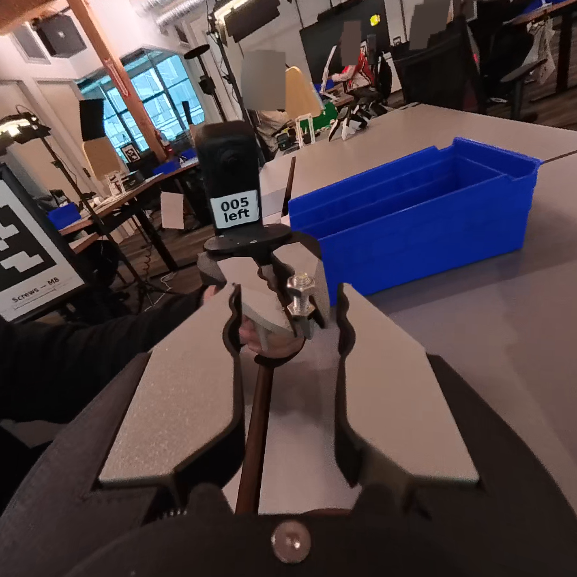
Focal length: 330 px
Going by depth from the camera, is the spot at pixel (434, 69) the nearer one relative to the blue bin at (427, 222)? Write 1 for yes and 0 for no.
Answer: 0
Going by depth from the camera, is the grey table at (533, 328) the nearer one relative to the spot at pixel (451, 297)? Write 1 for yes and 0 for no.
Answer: 1
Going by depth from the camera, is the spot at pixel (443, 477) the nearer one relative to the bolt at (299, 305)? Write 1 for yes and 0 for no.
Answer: 1
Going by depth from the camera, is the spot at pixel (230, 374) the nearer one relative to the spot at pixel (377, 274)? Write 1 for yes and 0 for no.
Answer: 1
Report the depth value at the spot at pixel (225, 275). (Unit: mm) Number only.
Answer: 219
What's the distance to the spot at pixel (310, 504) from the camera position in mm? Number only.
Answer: 234
